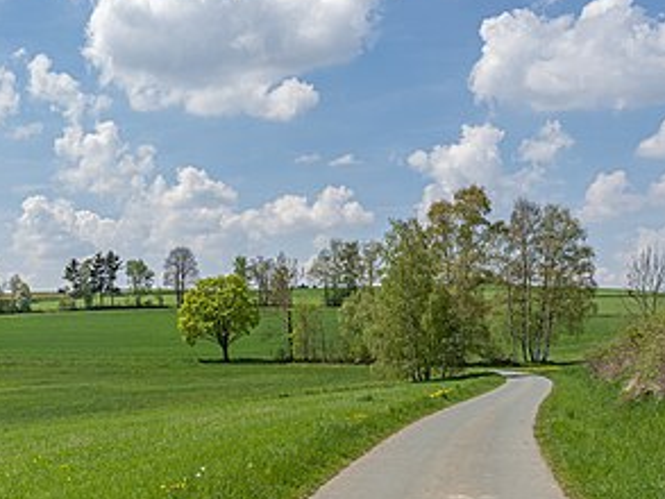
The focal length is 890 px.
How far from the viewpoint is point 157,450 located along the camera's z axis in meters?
16.3

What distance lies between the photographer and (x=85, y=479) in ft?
40.7

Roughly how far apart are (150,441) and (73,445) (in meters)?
1.68

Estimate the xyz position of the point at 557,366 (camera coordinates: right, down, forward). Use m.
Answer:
(18.32, 10.40, 80.83)

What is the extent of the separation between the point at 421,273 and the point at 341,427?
39.1 meters

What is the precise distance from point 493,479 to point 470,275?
189ft

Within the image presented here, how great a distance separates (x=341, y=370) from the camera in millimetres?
74139

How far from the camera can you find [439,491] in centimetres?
1415

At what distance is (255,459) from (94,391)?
3868 cm

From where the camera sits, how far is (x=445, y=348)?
62.7 meters

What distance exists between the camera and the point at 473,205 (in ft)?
249

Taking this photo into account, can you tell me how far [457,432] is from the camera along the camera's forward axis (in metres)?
24.5

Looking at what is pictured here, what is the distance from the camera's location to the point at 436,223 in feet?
247

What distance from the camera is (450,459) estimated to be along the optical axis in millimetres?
18291

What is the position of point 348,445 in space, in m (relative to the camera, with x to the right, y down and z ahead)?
(0.29, 4.28, 19.32)

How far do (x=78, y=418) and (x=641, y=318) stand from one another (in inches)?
801

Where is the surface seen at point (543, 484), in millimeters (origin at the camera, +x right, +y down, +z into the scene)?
(3390, 3977, 15536)

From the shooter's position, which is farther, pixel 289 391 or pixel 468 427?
pixel 289 391

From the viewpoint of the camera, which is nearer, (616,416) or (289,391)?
(616,416)

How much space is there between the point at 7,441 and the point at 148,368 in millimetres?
51461
